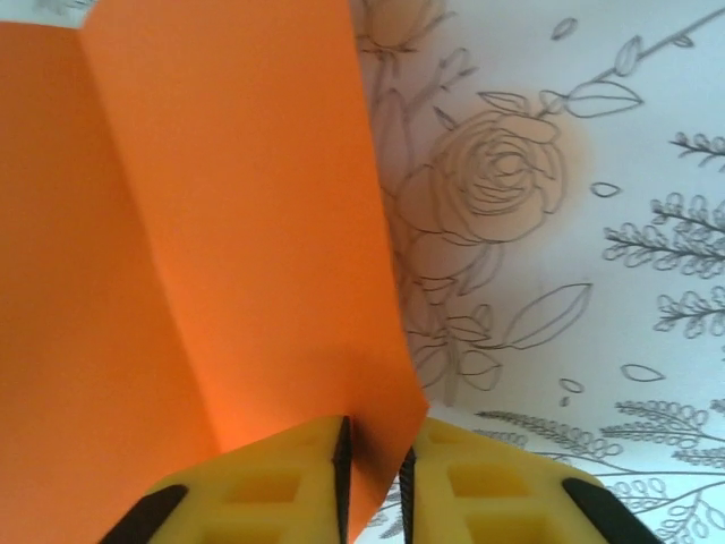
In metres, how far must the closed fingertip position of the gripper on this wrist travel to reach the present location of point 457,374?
0.023

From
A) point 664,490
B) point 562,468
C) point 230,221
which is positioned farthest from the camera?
point 230,221

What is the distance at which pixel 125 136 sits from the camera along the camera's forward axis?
0.394 feet

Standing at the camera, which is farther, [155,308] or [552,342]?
[155,308]

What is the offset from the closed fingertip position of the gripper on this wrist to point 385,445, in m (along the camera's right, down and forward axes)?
(0.002, 0.000, -0.005)

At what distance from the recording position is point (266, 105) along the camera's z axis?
3.92 inches

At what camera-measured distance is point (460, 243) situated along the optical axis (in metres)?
0.094

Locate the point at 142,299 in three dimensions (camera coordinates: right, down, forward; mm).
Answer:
(-64, 8, 124)

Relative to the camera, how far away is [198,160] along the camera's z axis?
11.1cm

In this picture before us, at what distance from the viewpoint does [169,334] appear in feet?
0.419

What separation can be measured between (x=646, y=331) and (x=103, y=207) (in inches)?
5.29

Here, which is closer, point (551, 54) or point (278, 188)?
point (551, 54)

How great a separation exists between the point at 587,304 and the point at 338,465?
0.187 feet

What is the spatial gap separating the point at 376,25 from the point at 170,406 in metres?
0.113

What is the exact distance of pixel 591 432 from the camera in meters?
0.093

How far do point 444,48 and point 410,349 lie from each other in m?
0.065

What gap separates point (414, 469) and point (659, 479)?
0.057 metres

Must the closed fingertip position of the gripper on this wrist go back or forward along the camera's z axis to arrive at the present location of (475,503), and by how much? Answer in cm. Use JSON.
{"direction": "back", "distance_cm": 3.5}

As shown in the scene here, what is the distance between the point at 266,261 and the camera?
0.361 ft

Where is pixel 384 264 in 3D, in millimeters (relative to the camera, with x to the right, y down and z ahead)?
(4, -2, 96)

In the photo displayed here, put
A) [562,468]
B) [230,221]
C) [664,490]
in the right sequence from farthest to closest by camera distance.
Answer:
[230,221] > [664,490] > [562,468]

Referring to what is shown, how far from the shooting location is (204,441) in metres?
0.132

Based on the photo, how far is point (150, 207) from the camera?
0.122 m

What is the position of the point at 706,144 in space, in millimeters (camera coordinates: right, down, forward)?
(58, -22, 75)

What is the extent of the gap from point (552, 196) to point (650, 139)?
19mm

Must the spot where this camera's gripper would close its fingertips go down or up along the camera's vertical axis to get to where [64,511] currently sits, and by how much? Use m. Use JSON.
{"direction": "down", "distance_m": 0.027}

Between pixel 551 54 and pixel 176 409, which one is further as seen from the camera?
pixel 176 409
